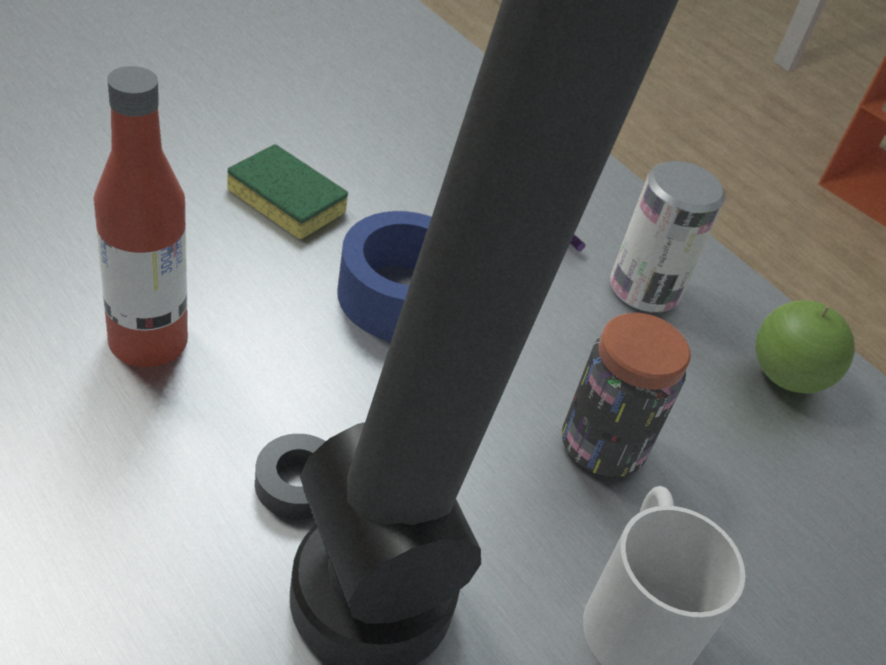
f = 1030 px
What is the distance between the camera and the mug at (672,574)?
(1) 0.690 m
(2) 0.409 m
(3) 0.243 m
1
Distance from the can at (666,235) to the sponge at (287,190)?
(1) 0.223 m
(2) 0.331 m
2
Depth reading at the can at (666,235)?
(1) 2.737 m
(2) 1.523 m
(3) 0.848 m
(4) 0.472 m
3
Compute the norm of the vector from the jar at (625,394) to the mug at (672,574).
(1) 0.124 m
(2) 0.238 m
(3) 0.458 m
1
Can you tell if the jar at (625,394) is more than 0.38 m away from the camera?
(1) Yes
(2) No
1
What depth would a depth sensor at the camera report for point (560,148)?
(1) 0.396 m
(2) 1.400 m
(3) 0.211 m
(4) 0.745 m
1
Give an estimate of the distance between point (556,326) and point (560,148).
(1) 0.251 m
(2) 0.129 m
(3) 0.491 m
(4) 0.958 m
3
